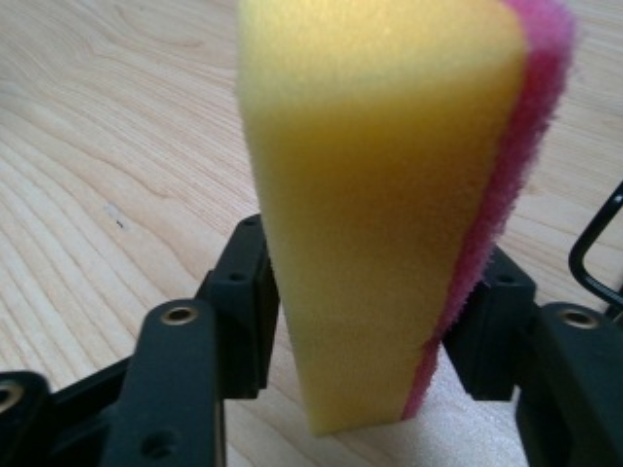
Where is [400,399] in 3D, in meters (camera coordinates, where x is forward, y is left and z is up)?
(0.089, -0.019, -0.035)

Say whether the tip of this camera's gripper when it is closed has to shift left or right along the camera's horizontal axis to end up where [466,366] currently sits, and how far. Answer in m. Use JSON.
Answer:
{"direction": "right", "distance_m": 0.019}

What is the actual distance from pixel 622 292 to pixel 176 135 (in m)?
0.194

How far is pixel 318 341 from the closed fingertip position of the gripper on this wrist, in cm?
4.3

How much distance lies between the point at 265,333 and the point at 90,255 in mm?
111

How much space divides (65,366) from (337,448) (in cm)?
9.0

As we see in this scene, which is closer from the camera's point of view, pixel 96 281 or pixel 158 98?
pixel 96 281

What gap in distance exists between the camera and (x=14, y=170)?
198 mm

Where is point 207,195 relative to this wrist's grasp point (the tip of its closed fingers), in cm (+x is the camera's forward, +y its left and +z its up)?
(6.7, 5.4, 2.5)

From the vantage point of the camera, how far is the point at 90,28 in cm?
28.7

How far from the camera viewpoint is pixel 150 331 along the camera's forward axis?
0.067 m

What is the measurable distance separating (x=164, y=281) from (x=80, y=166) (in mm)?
85

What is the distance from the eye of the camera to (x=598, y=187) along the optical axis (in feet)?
0.548

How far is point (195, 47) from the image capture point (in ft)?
0.851

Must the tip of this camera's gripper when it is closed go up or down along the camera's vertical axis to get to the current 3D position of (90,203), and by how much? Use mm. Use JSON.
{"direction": "up", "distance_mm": 21}

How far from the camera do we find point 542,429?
0.068 m

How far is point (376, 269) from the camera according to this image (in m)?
0.057

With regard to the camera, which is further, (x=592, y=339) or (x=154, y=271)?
(x=154, y=271)

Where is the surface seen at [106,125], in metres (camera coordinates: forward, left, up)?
(0.216, 0.104, 0.055)

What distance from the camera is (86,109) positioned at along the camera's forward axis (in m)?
0.225

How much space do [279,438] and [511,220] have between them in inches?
4.48

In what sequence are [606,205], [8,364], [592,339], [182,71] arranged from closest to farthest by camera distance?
[592,339] → [606,205] → [8,364] → [182,71]

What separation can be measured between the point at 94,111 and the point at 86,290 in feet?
0.381

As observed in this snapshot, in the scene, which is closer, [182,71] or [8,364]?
[8,364]

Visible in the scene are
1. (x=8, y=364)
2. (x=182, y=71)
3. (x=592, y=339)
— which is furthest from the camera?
(x=182, y=71)

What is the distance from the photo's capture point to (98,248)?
16.5 cm

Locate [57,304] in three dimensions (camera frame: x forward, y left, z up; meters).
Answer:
(0.150, 0.090, -0.025)
